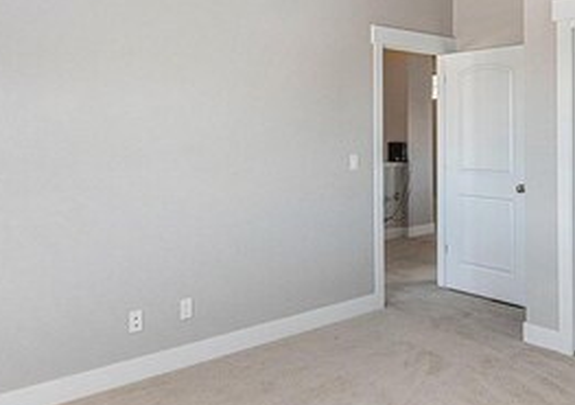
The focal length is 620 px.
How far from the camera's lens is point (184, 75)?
11.8 feet

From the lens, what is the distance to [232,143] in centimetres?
384

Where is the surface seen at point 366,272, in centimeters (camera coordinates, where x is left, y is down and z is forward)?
(-59, 50, 458)

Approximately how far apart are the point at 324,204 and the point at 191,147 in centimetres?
109

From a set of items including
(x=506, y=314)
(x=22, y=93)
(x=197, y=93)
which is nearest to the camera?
(x=22, y=93)

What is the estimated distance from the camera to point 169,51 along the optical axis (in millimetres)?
3538

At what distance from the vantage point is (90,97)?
329 centimetres

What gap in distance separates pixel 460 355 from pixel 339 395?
89cm

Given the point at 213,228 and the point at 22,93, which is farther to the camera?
the point at 213,228

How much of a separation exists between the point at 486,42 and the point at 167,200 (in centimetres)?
286

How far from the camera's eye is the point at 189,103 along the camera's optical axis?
3.64m

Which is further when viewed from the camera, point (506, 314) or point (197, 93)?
point (506, 314)

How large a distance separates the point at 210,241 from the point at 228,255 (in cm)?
15

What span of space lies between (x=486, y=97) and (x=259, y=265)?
220 cm

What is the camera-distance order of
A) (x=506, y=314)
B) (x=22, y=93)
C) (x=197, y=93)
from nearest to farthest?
(x=22, y=93) → (x=197, y=93) → (x=506, y=314)

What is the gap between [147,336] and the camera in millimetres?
3581

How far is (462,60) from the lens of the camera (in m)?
4.79

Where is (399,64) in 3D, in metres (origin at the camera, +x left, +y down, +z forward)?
(-1.53, -1.88, 8.22)

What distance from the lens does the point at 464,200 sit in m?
5.00

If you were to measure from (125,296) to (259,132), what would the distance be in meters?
1.25

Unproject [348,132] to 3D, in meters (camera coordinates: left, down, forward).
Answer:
(-0.45, -0.51, 4.42)

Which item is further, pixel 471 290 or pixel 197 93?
pixel 471 290

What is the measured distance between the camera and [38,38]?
3103 millimetres
